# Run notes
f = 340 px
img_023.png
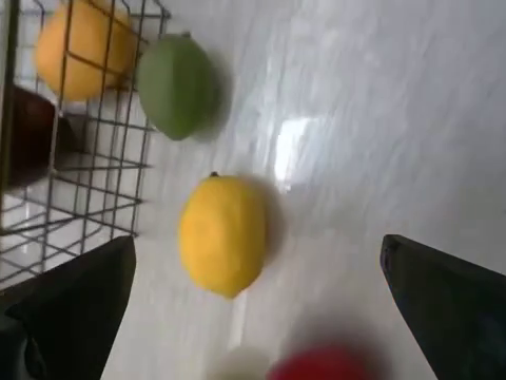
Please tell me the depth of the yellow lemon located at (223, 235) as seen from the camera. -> approximately 17.0 cm
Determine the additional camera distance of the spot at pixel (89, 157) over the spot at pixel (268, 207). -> approximately 3.6 cm
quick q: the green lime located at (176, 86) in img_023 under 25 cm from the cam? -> yes
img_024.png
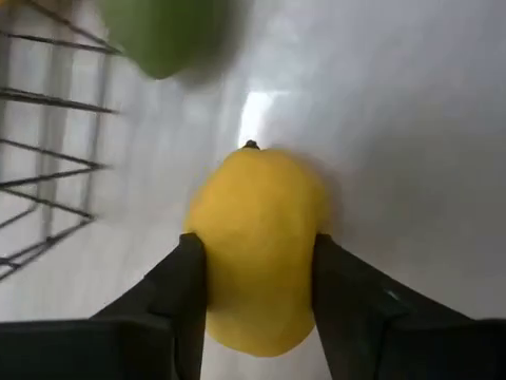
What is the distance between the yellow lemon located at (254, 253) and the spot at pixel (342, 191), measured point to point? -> approximately 6.1 cm
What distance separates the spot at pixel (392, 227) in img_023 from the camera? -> approximately 19.4 cm
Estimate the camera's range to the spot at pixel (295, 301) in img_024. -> approximately 9.3 cm
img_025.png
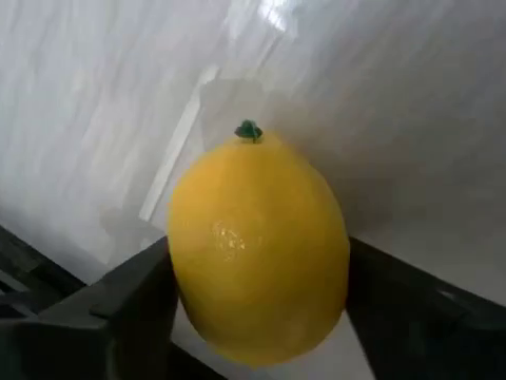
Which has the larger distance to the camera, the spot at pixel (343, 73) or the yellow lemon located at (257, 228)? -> the spot at pixel (343, 73)
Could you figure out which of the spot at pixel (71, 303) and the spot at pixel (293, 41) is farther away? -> the spot at pixel (293, 41)
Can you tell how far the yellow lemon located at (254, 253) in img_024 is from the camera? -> approximately 8.9 cm
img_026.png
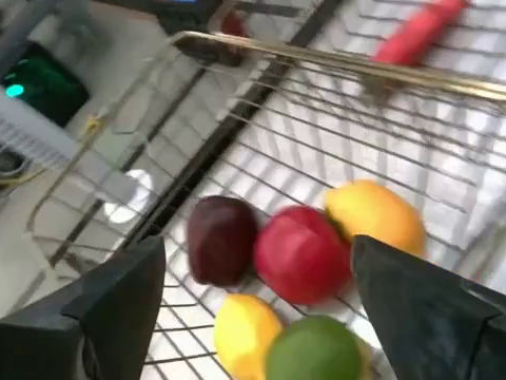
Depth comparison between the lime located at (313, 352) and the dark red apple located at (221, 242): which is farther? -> the dark red apple
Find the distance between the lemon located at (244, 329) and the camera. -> approximately 22.6 cm
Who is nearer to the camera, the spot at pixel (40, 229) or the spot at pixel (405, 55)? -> the spot at pixel (405, 55)
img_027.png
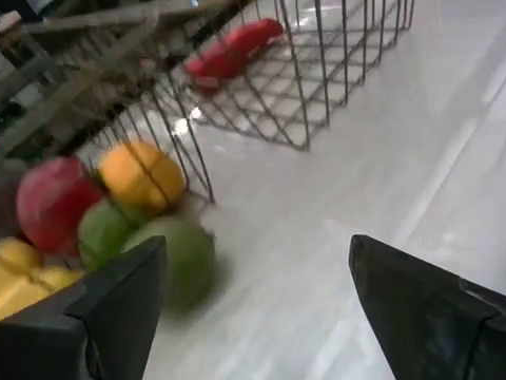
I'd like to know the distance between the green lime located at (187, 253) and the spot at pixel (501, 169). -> approximately 17.0 cm
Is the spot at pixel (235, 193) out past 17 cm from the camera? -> yes
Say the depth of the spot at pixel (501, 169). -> approximately 18.7 cm
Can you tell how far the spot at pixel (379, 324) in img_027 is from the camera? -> approximately 9.1 cm
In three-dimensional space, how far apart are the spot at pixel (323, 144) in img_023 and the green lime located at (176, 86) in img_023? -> approximately 8.9 cm
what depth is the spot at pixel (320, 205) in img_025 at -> approximately 8.7 cm
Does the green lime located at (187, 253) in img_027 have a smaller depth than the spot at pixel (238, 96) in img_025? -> no
